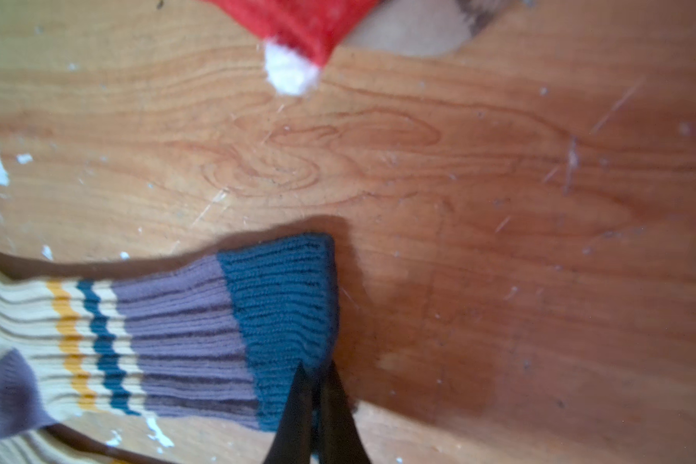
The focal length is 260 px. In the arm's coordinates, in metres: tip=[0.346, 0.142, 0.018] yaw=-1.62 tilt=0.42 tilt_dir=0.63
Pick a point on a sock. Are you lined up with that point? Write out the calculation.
Sock: at (194, 340)
Spot straight below the gripper: (322, 367)
Offset right in the image ≈ -0.053 m
Offset up in the image ≈ 0.004 m
Image right, in the arm's axes = (cos(yaw), sin(yaw)) = (cos(-1.62), sin(-1.62)) = (-0.049, -0.999)
Image up, in the arm's axes = (-sin(yaw), cos(yaw)) = (0.999, -0.049)
Move = offset right × image right + offset up × image up = -0.053 × (-0.049, -0.999) + 0.004 × (0.999, -0.049) = (0.007, 0.053) m
Target = tip + move = (0.346, 0.142) + (0.007, 0.053) = (0.353, 0.195) m
Distance to move = √(0.007² + 0.053²) = 0.053 m
Lined up (within 0.02 m)? 0.053 ≥ 0.02, so no
